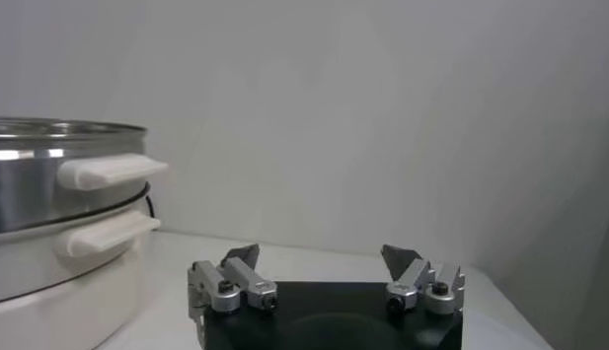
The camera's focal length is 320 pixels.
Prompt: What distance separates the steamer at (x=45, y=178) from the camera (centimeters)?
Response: 25.7

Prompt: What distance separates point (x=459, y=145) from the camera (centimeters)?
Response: 54.3

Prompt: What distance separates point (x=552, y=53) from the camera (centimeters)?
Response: 49.5

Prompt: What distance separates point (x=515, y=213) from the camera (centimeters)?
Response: 54.6

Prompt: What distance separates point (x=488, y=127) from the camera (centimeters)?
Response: 53.0

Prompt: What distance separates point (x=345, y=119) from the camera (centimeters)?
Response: 56.8

